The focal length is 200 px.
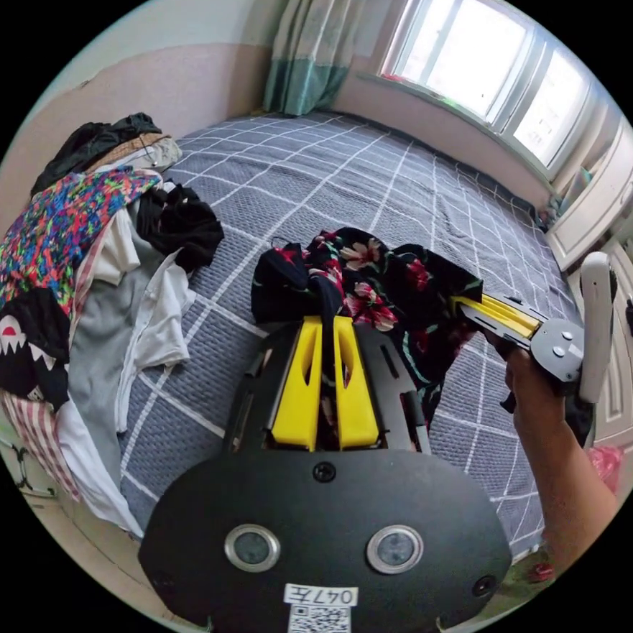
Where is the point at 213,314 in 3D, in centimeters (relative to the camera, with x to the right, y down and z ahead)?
(-16.4, -0.4, 30.1)

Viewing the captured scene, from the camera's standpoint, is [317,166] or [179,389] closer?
[179,389]

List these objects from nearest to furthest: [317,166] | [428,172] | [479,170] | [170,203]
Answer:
1. [170,203]
2. [317,166]
3. [428,172]
4. [479,170]

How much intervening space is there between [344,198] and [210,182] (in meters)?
0.386

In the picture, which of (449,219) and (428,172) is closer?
(449,219)

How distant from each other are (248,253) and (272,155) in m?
0.492

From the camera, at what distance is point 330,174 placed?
0.545 meters

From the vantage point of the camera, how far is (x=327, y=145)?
68.2 centimetres

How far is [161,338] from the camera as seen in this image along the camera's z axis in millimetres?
245

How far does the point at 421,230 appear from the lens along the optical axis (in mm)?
503

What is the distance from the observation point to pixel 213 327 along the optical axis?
293 mm

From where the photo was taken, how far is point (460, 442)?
27.2 cm

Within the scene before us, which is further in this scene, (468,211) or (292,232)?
(468,211)

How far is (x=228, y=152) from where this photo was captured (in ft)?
1.831

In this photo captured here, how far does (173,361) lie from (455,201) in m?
1.073

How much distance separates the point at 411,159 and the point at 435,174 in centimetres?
15.1

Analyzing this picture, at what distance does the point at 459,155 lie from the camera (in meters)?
0.904

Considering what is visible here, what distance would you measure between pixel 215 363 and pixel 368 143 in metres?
1.167

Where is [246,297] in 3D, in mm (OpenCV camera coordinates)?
(-117, -32, 326)

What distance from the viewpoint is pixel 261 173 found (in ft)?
1.645

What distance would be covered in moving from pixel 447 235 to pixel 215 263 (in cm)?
66.1

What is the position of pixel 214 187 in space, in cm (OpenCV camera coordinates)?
(-28.3, -35.0, 44.8)

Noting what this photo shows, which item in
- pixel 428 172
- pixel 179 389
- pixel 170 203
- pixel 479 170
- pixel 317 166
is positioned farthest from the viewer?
pixel 479 170
